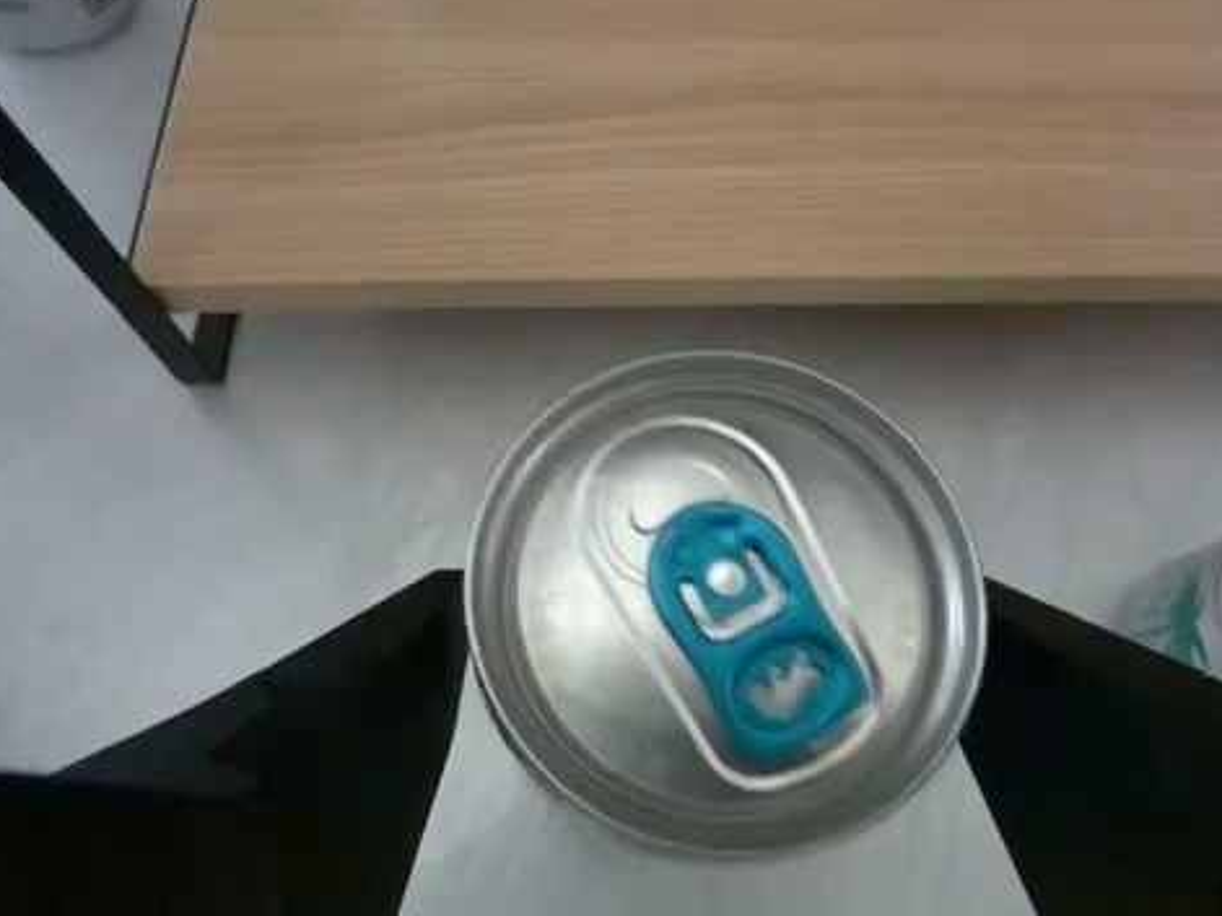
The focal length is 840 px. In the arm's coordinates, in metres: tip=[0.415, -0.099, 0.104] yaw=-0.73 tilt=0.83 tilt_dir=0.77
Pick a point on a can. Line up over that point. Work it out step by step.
Can: at (727, 582)
Spot straight below the gripper: (694, 602)
Error right in the image ≈ -0.001 m
Error up in the image ≈ -0.008 m (as if seen from straight overhead; perspective puts the point's pixel above the landing spot)
Image right, in the arm's axes = (cos(yaw), sin(yaw)) = (cos(-0.73), sin(-0.73)) = (0.745, -0.667)
Image up, in the arm's axes = (-sin(yaw), cos(yaw)) = (0.667, 0.745)
Move = error right × image right + error up × image up = -0.001 × (0.745, -0.667) + (-0.008) × (0.667, 0.745) = (-0.006, -0.005) m
Goal = tip + move = (0.415, -0.099) + (-0.006, -0.005) = (0.409, -0.104) m
Distance to move = √((-0.006)² + (-0.005)²) = 0.008 m
Lined up before moving (within 0.02 m)? 0.008 < 0.02, so yes
